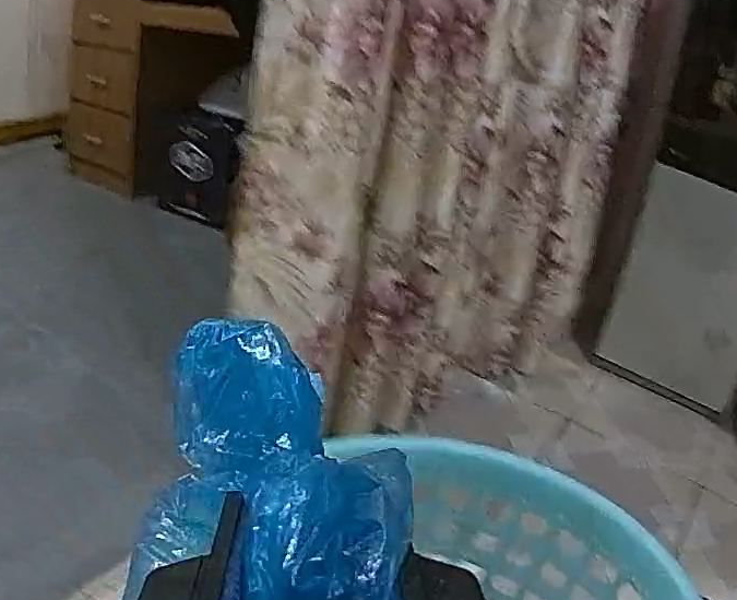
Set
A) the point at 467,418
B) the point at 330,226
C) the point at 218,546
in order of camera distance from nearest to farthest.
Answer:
the point at 218,546
the point at 330,226
the point at 467,418

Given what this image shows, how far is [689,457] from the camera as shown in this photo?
4.094ft

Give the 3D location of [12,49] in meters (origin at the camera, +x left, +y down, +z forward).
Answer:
(1.358, -1.006, 2.246)

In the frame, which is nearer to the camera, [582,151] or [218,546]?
[218,546]

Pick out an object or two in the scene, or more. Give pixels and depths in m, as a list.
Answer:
- floral curtain (417, 143): 0.827 m
- crumpled blue plastic bag (281, 494): 0.108 m
- turquoise basket (570, 526): 0.331 m

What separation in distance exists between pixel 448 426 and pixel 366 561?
1122 millimetres

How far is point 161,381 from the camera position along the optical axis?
1.195m

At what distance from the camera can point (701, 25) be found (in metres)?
1.187

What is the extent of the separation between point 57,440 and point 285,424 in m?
1.020

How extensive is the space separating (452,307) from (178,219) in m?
1.111

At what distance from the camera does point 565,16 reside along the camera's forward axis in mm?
979

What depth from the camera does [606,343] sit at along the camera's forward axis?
1499mm

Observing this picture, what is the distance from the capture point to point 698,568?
0.963 meters

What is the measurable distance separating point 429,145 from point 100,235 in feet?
3.903

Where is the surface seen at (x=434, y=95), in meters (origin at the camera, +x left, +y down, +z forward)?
(-0.084, -0.254, 0.813)

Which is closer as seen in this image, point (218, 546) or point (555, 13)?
point (218, 546)

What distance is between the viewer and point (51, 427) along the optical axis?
1.025 metres

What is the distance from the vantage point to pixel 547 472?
13.38 inches
